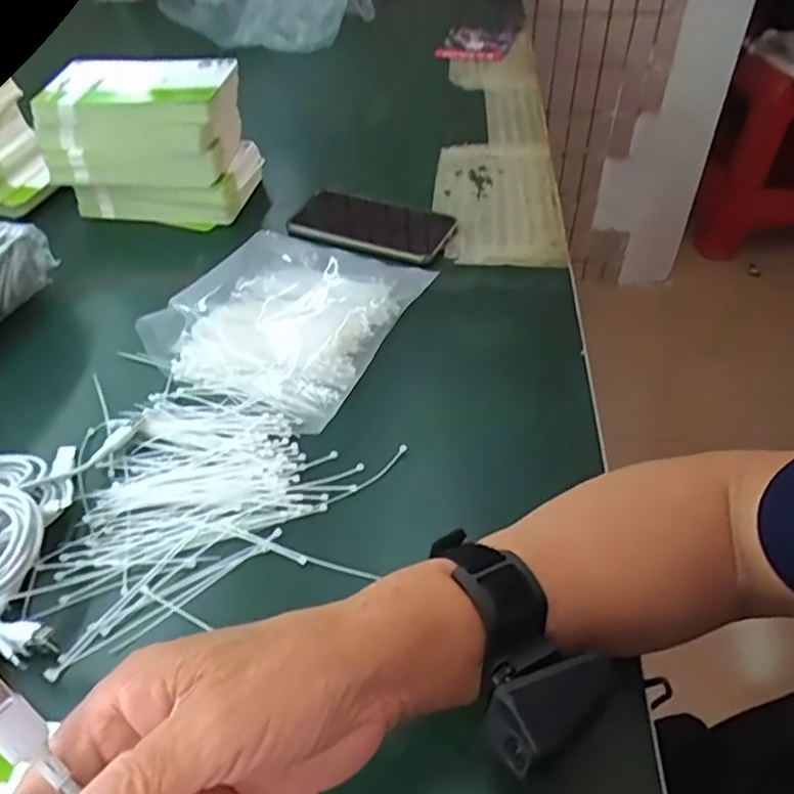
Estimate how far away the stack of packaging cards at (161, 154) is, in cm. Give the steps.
Endpoints: (38, 145), (256, 145)
Real size ≈ 21.9 cm
Size in the image = 256 − 38 = 218 px
Focal length ≈ 650 px
Depth = focal length × real size ÷ size in the image = 650 × 21.9 ÷ 218 = 65.3 cm
